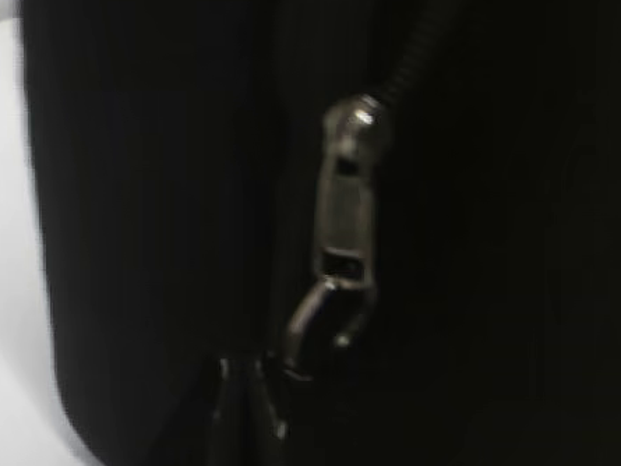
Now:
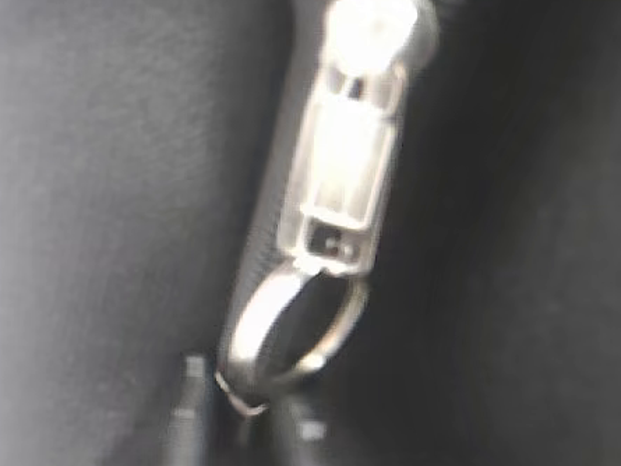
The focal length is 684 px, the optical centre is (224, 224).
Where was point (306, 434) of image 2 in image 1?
moved
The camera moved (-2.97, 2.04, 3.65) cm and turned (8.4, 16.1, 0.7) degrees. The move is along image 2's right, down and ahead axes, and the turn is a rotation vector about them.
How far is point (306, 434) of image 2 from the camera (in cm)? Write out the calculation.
Match in image 1: it moved, so can't triangulate
Depth by eye ≈ 9.3 cm
